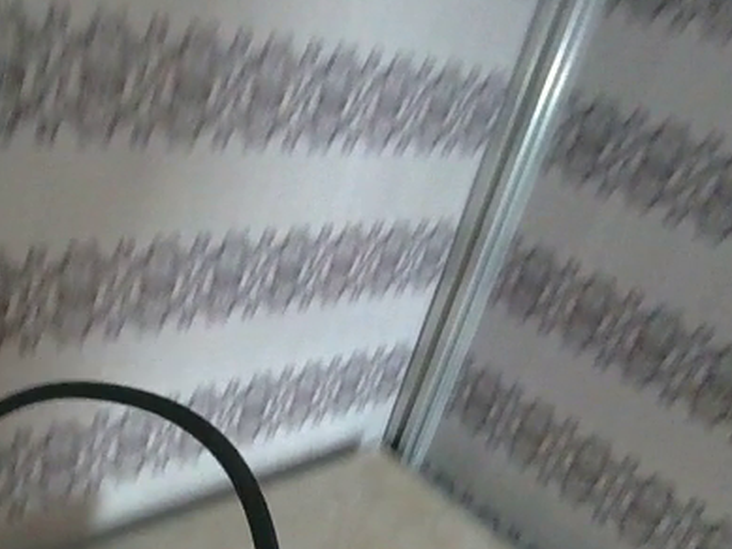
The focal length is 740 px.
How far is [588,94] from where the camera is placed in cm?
66.0

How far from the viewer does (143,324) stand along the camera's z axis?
0.497 meters

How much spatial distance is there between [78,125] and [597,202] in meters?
0.441

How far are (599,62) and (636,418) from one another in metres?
0.299

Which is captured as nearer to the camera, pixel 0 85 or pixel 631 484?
pixel 0 85

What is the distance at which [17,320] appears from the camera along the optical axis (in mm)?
424

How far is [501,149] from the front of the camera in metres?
0.692

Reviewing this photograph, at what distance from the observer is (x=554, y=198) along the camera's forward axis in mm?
690

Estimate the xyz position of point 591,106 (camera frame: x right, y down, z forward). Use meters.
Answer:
(0.186, -0.139, 0.659)

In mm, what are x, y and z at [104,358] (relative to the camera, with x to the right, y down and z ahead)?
(-177, 56, 484)

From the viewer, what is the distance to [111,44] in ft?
1.299

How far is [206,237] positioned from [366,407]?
0.318m

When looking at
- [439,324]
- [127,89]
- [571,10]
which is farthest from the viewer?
[439,324]

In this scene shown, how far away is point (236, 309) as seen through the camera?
21.88 inches

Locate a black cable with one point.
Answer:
(95, 388)

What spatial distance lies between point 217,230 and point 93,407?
151 millimetres

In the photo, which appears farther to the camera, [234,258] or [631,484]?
[631,484]

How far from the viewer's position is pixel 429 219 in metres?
0.682
